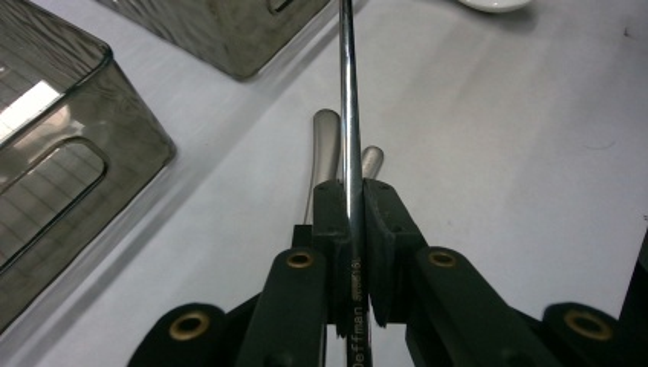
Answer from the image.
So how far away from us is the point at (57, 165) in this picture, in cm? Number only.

13.8

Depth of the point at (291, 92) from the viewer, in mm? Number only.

222

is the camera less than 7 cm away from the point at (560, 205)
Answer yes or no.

no

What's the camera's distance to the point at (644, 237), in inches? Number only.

6.9

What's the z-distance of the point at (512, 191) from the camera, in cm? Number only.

18.8

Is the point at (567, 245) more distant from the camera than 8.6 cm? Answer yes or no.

yes

